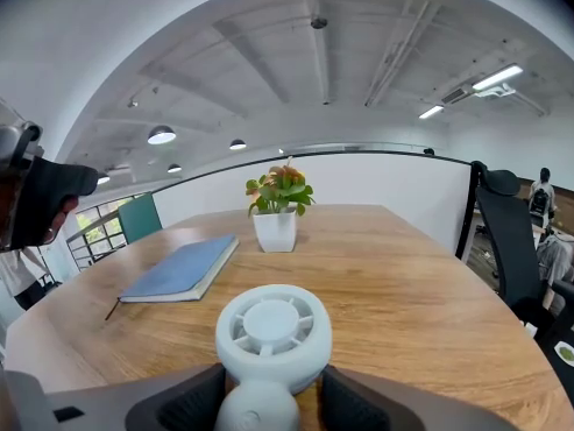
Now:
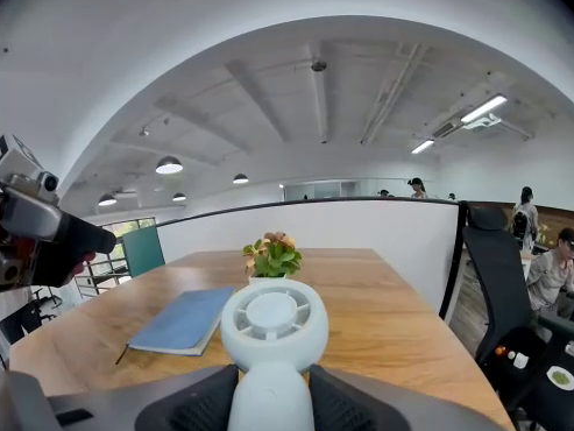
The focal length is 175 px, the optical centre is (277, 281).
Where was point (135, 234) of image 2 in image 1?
[130, 205]
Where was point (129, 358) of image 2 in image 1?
[120, 311]
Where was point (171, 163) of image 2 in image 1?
[164, 132]
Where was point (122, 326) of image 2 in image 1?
[115, 284]
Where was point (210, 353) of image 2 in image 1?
[211, 297]
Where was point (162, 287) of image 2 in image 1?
[158, 245]
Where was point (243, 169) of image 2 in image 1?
[240, 134]
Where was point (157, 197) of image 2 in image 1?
[152, 170]
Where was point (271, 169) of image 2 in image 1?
[270, 133]
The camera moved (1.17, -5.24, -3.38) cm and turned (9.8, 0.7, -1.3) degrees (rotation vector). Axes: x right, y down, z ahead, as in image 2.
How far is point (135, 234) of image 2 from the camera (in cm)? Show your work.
Match in image 1: (130, 205)
Lens distortion: too large to triangulate
Depth ≈ 126.6 cm
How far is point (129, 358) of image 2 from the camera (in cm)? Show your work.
Match in image 1: (120, 311)
Lens distortion: too large to triangulate
Depth ≈ 21.7 cm
